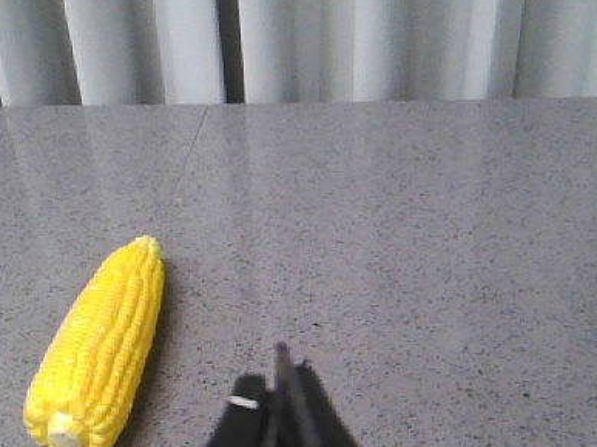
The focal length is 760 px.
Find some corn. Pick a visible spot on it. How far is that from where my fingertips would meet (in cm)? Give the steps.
Where the fingertips would meet: at (284, 430), depth ≈ 11.7 cm
Corn: at (87, 379), depth ≈ 36.9 cm
Forward = object depth - fingertip depth = 36.9 - 11.7 = 25.2 cm
Right of the fingertips ≈ -8.9 cm
Down from the fingertips ≈ 4.4 cm
Distance = √(forward² + right² + down²) = √(25.2² + (-8.9)² + 4.4²) = 27.1 cm
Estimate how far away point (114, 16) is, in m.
0.77
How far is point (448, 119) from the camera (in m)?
0.72
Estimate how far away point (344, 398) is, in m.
0.41
